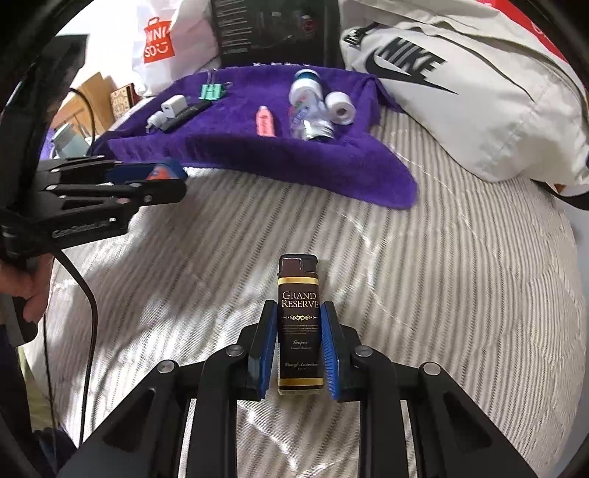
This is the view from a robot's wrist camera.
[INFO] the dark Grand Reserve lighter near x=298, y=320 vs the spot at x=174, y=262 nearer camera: The dark Grand Reserve lighter near x=298, y=320
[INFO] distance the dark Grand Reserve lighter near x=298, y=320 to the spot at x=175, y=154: 19.2cm
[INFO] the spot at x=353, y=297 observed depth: 13.2cm
